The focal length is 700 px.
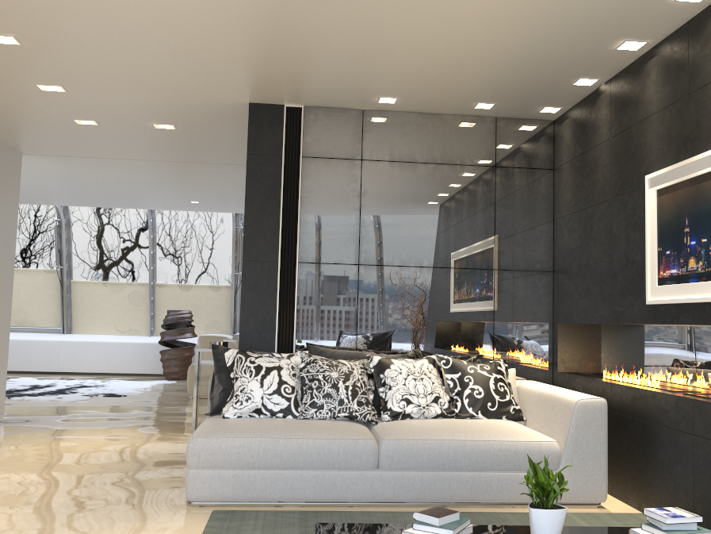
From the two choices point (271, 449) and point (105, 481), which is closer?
point (271, 449)

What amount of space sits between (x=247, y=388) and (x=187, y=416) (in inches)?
138

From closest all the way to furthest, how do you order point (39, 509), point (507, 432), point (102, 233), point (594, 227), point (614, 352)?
point (39, 509) → point (507, 432) → point (594, 227) → point (614, 352) → point (102, 233)

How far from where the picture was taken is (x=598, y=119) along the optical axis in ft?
16.9

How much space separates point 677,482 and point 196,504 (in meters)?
2.78

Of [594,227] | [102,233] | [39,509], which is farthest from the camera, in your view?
[102,233]

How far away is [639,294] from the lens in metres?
4.48

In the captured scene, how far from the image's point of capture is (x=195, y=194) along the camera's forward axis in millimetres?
10231

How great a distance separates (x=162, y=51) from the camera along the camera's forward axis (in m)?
4.74

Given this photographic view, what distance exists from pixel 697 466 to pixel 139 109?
500 centimetres

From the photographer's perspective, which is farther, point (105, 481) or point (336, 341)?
point (336, 341)

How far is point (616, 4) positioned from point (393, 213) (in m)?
2.50

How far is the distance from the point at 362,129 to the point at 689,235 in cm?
285

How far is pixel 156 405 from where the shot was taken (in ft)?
29.2

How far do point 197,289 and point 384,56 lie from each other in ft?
30.8

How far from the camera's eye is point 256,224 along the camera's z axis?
5.73 m

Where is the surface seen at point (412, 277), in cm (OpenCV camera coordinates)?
(47, 9, 582)

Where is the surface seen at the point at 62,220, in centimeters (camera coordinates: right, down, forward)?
(-526, -84, 1261)

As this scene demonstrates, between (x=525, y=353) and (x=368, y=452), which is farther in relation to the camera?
(x=525, y=353)

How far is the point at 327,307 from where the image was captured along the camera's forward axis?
5740 mm

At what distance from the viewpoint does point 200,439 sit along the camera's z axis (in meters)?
4.23

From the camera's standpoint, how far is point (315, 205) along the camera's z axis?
19.0 ft

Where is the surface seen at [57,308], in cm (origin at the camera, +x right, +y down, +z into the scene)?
(-559, 77, 1320)
